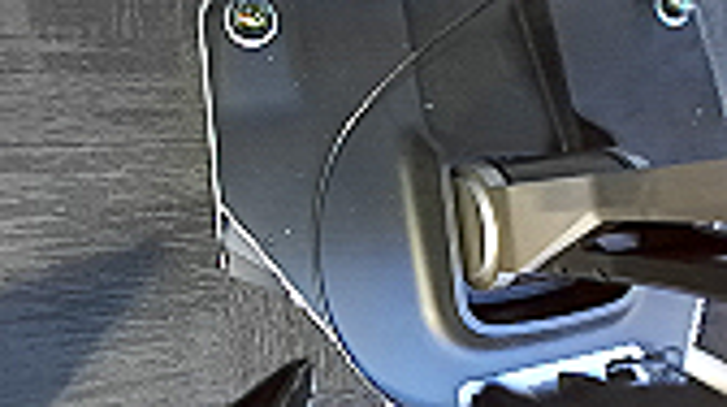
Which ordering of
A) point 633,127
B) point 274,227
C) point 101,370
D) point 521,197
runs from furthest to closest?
point 101,370 > point 633,127 > point 274,227 > point 521,197

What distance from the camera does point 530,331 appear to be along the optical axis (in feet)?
1.284

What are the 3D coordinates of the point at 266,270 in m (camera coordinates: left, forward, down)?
(0.098, 0.413, 0.060)

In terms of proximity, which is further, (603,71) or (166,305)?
(166,305)

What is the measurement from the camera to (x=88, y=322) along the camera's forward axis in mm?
623

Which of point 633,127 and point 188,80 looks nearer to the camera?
point 633,127

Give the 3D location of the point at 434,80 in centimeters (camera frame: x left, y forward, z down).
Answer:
(-9.2, 46.8, -16.2)

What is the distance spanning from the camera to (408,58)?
0.432 m

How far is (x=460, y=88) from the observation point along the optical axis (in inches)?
18.55

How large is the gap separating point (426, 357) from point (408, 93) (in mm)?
278

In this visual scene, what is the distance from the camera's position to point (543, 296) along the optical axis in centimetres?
45.3

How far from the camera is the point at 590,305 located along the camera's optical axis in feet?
1.350

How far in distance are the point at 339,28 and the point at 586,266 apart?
0.337m

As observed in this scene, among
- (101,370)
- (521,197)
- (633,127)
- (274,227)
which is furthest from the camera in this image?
(101,370)

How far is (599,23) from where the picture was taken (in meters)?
0.485

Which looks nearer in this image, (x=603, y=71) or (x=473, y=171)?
(x=473, y=171)

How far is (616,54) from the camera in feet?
1.585

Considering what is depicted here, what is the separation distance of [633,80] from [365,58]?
0.342 meters

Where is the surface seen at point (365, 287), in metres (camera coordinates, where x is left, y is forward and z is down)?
(-0.007, 0.385, 0.073)

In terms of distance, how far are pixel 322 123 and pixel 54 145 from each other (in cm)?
49.2

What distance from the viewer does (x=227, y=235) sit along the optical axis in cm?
39.1

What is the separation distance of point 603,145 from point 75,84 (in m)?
0.766

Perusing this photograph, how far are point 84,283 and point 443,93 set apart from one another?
0.619 m
